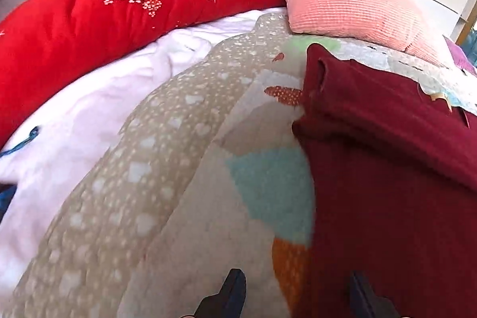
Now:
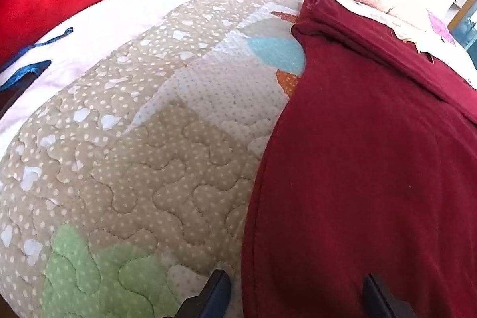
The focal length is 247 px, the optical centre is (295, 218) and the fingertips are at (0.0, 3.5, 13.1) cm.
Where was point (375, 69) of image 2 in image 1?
[410, 185]
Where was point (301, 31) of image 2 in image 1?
[306, 134]
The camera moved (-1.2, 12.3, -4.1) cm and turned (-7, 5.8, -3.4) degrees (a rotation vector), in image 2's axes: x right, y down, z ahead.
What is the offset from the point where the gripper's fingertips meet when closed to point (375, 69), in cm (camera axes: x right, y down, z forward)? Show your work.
Match in image 1: (410, 185)
Lens distortion: too large to triangulate
Estimated depth ~ 21.8 cm
Right of the camera ~ 8.5 cm
Down from the camera ~ -15.9 cm
Offset = (right, down, depth) - fingertips = (8.5, -15.9, 21.8) - (0.0, 3.5, 13.1) = (8.5, -19.4, 8.7) cm
Between the fingers? no
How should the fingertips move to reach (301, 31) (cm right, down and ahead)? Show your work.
Match in image 1: (306, 134)
Lens distortion: too large to triangulate
Estimated depth ~ 22.3 cm
Right of the camera ~ 0.6 cm
Down from the camera ~ -21.4 cm
Offset = (right, down, depth) - fingertips = (0.6, -21.4, 22.3) - (0.0, 3.5, 13.1) = (0.6, -24.9, 9.2) cm
Between the fingers? no
